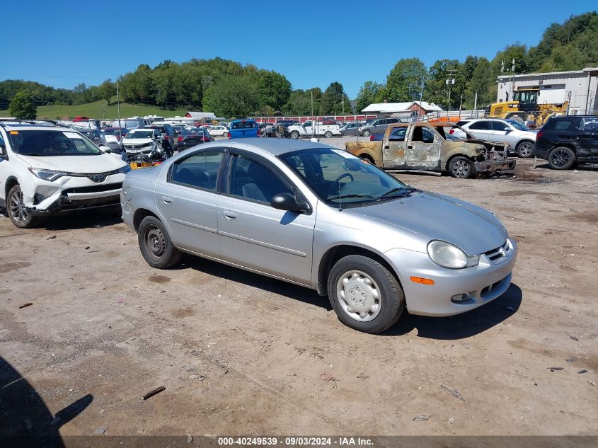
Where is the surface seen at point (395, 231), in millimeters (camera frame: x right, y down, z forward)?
(808, 59, 3936)

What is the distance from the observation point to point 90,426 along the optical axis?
3016 millimetres

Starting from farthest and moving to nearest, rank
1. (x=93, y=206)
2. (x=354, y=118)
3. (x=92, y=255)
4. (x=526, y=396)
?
1. (x=354, y=118)
2. (x=93, y=206)
3. (x=92, y=255)
4. (x=526, y=396)

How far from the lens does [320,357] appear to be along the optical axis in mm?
3820

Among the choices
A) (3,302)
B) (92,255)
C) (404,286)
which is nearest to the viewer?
(404,286)

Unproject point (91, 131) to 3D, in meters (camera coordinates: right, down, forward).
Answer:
(-9.45, -4.19, 21.36)

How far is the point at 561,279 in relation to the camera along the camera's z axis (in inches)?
217

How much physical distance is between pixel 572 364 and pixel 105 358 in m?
3.74

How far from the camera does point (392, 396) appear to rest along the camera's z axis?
3297 mm

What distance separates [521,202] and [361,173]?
6.75m

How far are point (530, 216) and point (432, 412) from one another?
702 centimetres

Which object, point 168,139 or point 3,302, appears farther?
point 168,139

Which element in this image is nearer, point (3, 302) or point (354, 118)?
point (3, 302)

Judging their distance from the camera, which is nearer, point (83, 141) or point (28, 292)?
point (28, 292)

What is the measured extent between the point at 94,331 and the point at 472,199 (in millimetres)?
9009

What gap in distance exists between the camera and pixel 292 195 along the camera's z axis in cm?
447

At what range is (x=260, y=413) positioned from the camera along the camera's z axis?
3123mm

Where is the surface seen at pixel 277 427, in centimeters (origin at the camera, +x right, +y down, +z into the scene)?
(-14, 130, 299)

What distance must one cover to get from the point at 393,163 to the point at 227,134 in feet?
77.5

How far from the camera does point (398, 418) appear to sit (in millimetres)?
3057

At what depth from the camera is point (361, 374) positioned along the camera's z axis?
3.56 metres

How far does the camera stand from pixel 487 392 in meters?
3.32

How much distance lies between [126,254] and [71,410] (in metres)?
3.90
